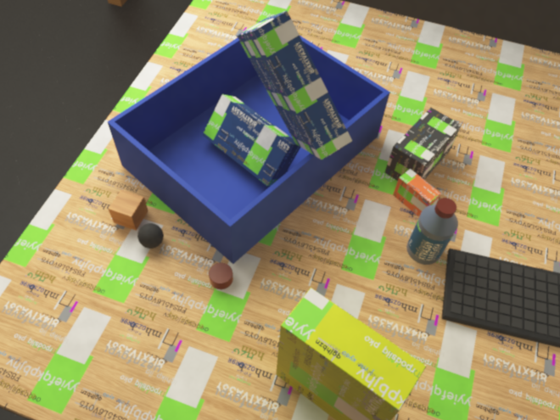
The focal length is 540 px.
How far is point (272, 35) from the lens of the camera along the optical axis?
2.429ft

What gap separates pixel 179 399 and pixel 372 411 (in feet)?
0.953

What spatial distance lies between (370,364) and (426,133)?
0.506 metres

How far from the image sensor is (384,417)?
0.632m

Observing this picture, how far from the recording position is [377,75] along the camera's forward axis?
1174 mm

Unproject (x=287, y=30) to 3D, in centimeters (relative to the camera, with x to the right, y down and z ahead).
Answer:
(1.0, -24.5, 74.3)

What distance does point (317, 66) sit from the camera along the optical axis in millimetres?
1060

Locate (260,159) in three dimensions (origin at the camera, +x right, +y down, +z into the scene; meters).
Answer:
(-0.036, -0.089, 0.963)

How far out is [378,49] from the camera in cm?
122.1

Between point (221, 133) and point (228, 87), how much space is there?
0.153m

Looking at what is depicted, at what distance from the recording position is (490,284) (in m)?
0.881

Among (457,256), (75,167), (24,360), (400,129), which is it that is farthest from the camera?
(400,129)

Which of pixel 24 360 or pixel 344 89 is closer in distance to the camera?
pixel 24 360

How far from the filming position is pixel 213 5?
4.229 feet

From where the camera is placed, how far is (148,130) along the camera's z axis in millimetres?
996

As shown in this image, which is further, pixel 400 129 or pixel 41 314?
pixel 400 129

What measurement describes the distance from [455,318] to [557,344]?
0.158m
